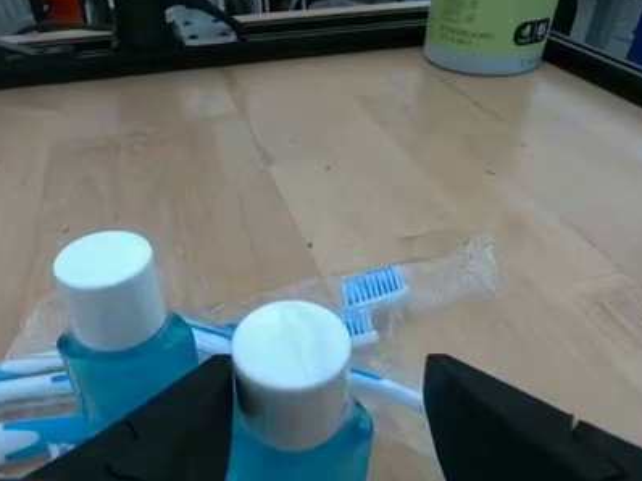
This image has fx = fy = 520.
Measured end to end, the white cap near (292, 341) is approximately 29 millimetres.
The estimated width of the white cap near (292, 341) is 20 millimetres.
